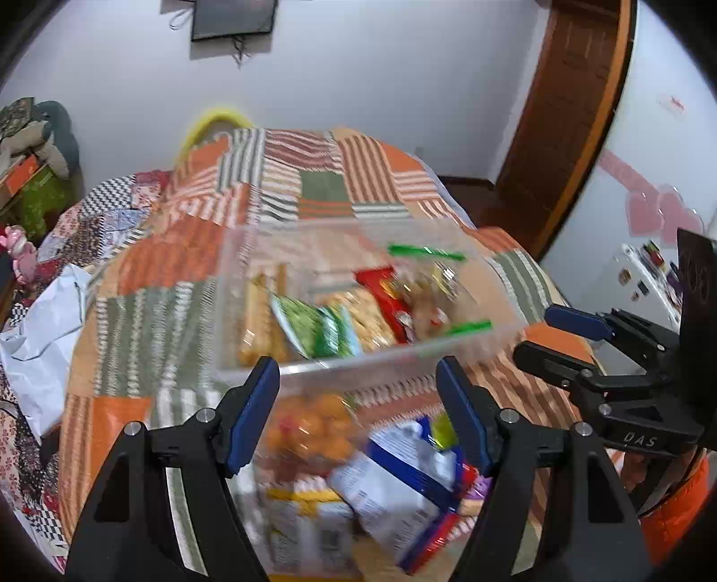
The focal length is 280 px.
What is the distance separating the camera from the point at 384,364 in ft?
0.630

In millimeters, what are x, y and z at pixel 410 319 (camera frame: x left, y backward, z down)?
(-47, -253, 28)

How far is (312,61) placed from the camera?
3.409 ft

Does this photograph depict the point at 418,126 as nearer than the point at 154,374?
No

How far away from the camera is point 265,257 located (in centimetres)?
33.2

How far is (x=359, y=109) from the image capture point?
1353mm

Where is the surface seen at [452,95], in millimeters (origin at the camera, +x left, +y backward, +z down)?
(-625, -1436, -1306)

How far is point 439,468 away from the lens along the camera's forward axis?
12.2 cm

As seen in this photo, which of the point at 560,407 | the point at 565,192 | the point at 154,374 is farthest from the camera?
the point at 565,192

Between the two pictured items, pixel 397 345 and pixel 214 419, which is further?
pixel 397 345

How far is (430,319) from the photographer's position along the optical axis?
22.2 cm

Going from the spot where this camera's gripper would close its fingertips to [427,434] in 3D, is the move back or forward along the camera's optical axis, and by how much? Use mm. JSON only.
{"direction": "forward", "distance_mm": 40}

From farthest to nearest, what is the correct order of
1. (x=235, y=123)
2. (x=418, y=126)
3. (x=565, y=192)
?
1. (x=418, y=126)
2. (x=235, y=123)
3. (x=565, y=192)

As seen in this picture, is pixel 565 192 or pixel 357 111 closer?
pixel 565 192

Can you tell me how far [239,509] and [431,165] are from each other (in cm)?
213.5

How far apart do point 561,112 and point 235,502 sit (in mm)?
2363

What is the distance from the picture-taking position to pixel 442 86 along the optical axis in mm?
1363

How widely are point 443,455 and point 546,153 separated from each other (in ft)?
7.242

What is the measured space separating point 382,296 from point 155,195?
2.791 ft

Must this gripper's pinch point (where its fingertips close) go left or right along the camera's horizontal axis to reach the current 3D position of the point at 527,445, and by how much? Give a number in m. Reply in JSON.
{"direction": "right", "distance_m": 0.047}

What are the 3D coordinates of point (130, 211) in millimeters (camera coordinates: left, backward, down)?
(731, -624, -248)

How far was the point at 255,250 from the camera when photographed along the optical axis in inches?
13.31

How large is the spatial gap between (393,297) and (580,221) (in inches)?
50.89

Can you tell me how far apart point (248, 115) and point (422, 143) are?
3.792 feet

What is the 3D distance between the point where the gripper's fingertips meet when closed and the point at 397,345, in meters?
0.109

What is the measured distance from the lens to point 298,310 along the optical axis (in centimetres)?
20.3

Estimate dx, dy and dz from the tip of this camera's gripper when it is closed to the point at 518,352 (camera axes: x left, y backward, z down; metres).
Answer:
(-0.092, -0.006, 0.001)
